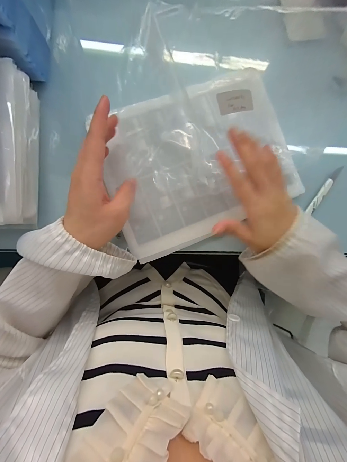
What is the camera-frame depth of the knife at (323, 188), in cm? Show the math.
Edge pixels: (340, 167), (307, 213)
Real size parallel to the image plane ≈ 9.3 cm
Size in the image = √((340 - 307)² + (213 - 167)²) = 57 px
Focal length ≈ 200 px
Distance from the camera = focal length · real size / size in the image = 200 · 9.3 / 57 = 32.6 cm
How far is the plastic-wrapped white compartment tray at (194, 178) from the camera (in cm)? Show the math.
Edge pixels: (109, 195), (281, 129)
Real size parallel to the image plane ≈ 27.1 cm
Size in the image = √((281 - 109)² + (195 - 129)²) = 184 px
Distance from the camera = focal length · real size / size in the image = 200 · 27.1 / 184 = 29.5 cm
